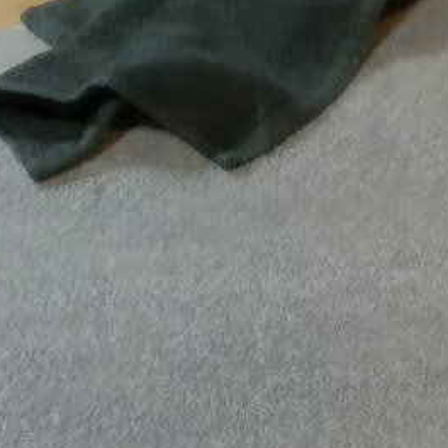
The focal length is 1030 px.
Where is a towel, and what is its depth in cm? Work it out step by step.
Pixel: (216, 48)
Edges: (3, 73), (367, 50)
Size in the image = √((367 - 3)² + (73 - 50)²) = 365 px
True size ≈ 20.4 cm
Depth = focal length × true size / size in the image = 1030 × 20.4 / 365 = 57.6 cm
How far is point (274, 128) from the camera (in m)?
0.552
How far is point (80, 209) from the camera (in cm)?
55.5
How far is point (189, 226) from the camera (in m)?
0.527
